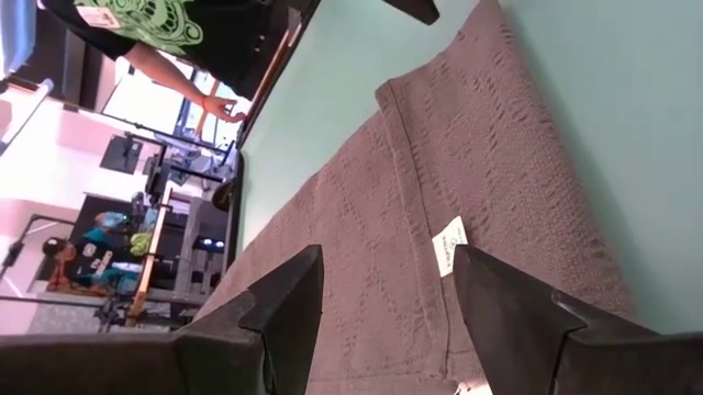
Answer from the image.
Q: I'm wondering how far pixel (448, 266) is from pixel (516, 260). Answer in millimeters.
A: It comes to 41 millimeters.
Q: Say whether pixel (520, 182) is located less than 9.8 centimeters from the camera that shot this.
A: no
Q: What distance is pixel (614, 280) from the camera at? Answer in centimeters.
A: I'd say 13.2 centimeters.
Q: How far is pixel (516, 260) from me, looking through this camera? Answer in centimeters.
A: It's 16.6 centimeters away.
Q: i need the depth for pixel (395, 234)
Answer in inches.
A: That's 10.0 inches.
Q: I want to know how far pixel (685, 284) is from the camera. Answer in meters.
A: Approximately 0.123 meters.
